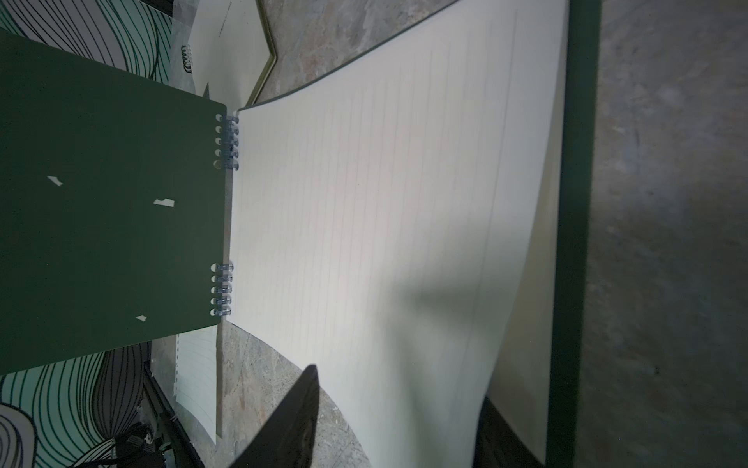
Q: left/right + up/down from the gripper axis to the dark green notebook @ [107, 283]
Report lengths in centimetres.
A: 20.6 cm to the left, 3.3 cm down
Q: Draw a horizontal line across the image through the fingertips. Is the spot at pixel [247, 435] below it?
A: yes
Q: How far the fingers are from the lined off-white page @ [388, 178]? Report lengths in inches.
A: 3.2 in
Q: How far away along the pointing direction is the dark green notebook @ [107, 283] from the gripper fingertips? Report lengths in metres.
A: 0.095 m
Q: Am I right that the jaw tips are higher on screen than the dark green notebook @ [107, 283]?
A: no
